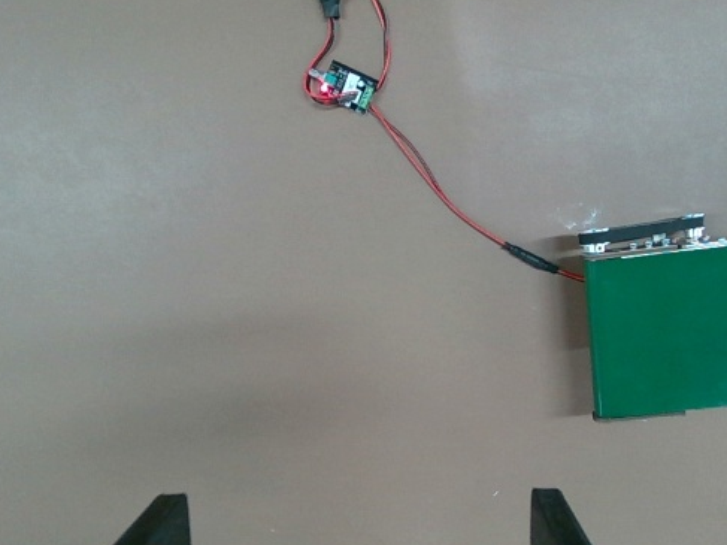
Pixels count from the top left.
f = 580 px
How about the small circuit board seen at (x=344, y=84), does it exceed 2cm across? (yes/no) Yes
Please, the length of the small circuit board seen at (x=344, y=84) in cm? Approx. 5.1cm
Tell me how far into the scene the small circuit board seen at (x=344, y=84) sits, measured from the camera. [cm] Approx. 55.3cm
